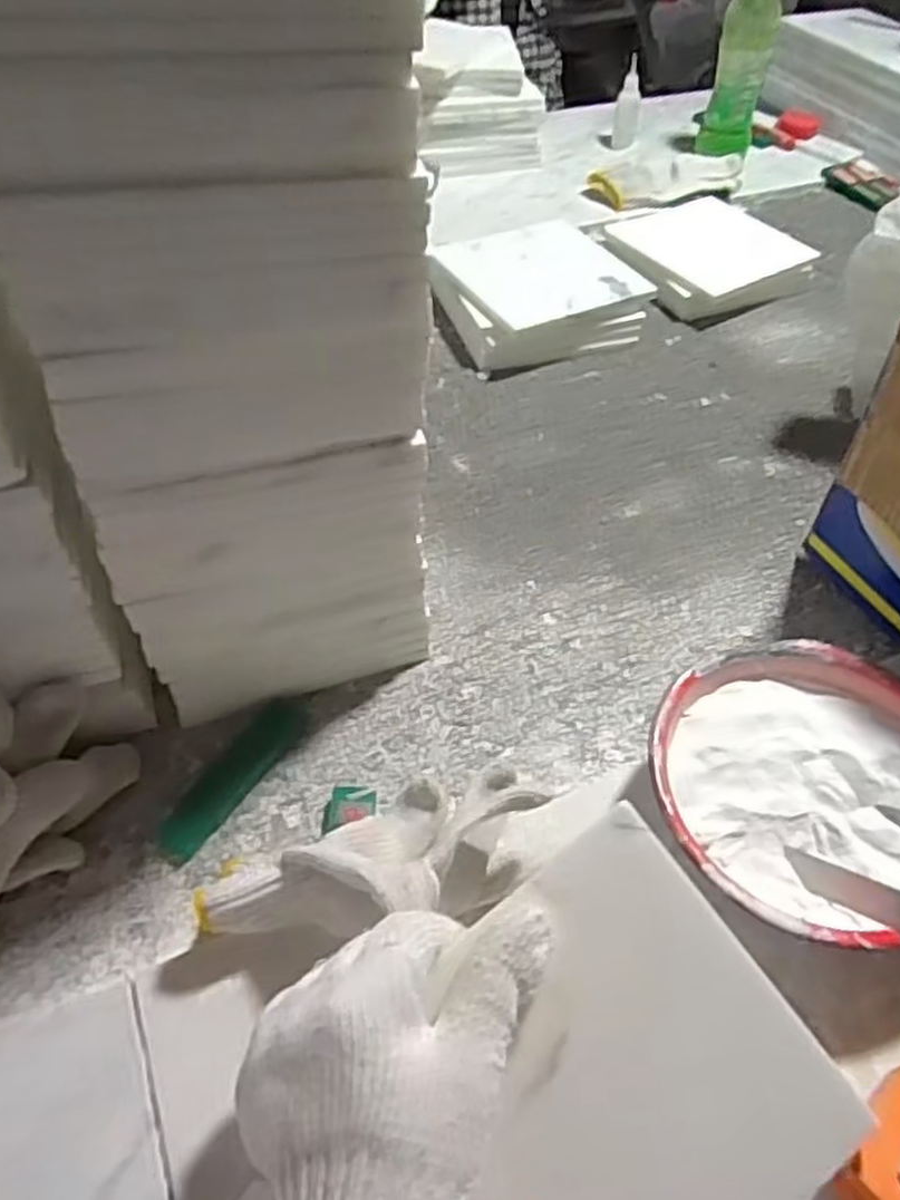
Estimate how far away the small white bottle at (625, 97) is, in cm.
103.5
